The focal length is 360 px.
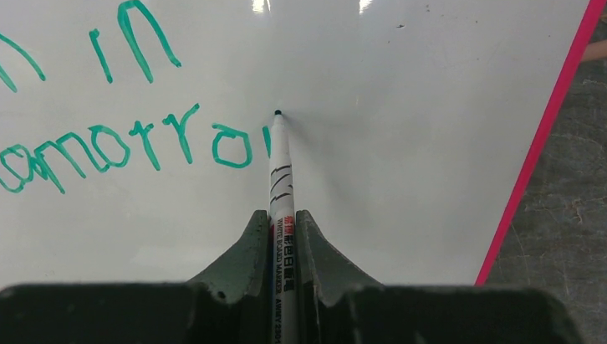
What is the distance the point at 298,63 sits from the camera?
6.40 inches

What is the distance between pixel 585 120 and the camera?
0.346 meters

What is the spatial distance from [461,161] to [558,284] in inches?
8.90

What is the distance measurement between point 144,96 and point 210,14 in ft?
0.184

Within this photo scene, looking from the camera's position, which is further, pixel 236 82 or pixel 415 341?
pixel 236 82

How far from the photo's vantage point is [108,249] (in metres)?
0.258

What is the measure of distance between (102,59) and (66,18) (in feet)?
0.068

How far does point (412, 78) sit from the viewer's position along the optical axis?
0.165 meters

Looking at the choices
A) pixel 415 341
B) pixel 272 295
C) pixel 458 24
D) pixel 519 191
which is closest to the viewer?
pixel 415 341

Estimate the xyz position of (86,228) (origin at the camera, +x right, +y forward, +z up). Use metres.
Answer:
(-0.152, 0.244, -0.040)

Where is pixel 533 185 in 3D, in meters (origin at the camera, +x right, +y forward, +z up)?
(0.213, 0.341, -0.013)

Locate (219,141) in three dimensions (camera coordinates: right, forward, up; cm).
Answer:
(-4.6, 19.3, 1.6)

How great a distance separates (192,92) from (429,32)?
0.362ft

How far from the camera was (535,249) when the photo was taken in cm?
33.5

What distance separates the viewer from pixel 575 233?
335 mm

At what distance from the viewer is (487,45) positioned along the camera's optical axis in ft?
0.506

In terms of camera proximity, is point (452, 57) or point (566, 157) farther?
point (566, 157)

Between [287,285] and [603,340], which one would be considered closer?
[287,285]

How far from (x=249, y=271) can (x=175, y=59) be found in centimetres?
11.9

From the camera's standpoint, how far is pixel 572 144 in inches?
13.56

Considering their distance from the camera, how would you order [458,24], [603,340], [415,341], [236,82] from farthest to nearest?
[603,340] > [236,82] > [458,24] > [415,341]

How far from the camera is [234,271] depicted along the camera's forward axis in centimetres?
8.4

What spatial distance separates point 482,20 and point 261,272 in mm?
133
